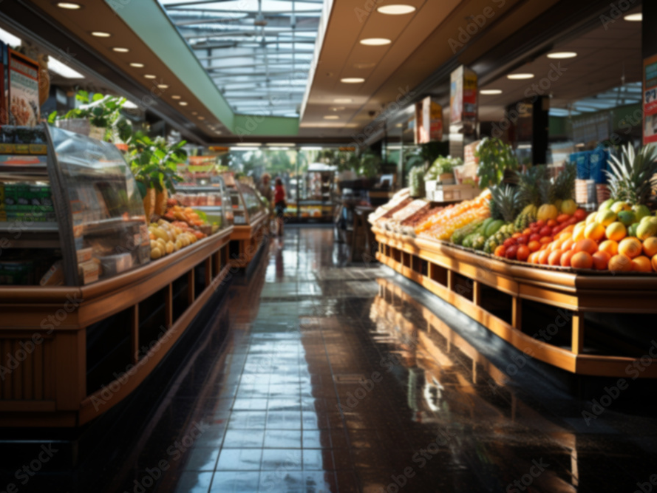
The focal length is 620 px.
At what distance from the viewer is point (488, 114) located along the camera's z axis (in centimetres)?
1369

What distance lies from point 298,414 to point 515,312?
1923mm

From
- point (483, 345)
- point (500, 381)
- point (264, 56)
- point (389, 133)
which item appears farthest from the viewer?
point (389, 133)

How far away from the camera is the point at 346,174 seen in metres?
17.7

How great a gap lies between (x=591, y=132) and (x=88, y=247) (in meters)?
10.5

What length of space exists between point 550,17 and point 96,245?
16.7 ft

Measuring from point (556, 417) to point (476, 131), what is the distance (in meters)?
5.97

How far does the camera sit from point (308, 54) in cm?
1353

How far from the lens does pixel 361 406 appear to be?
362cm

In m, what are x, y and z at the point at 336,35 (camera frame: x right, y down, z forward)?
(0.10, -2.56, 7.58)

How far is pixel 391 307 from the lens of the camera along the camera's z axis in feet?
22.7

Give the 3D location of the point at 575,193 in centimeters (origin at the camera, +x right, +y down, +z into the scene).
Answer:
(210, -45, 535)

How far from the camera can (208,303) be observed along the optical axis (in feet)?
22.0

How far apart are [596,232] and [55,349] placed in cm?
323

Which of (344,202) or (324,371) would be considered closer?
(324,371)

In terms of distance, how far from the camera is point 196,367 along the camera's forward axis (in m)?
4.41

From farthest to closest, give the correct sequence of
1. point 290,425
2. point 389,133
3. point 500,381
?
point 389,133, point 500,381, point 290,425

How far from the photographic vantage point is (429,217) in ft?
26.7

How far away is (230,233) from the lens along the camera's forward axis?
8.82 meters

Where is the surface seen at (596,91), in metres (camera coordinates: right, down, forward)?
(4.49, -2.60, 10.52)

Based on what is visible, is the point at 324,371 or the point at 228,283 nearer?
the point at 324,371

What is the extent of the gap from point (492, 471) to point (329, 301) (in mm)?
4606

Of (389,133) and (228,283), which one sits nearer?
(228,283)
